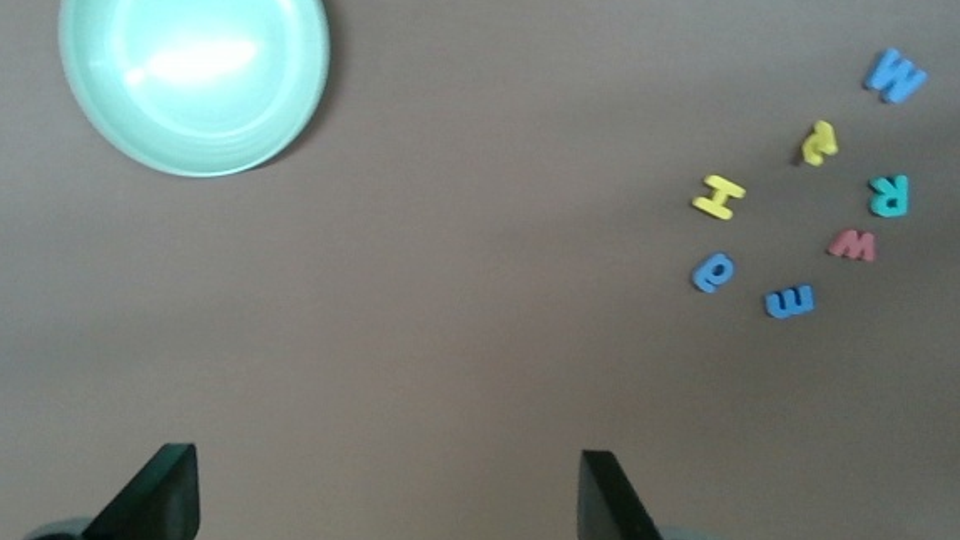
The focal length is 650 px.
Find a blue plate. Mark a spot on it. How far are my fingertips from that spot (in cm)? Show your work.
Where the fingertips would meet: at (389, 481), depth ~ 16.4 cm
Blue plate: at (196, 27), depth ~ 50.3 cm
Forward = object depth - fingertip depth = 50.3 - 16.4 = 33.9 cm
Right of the fingertips ~ -17.2 cm
Down from the fingertips ~ -22.5 cm
Straight-line distance = sqrt(forward**2 + right**2 + down**2) = sqrt(33.9**2 + (-17.2)**2 + (-22.5)**2) = 44.2 cm
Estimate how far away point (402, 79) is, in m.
0.518
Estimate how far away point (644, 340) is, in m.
0.573
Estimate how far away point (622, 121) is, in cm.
52.8
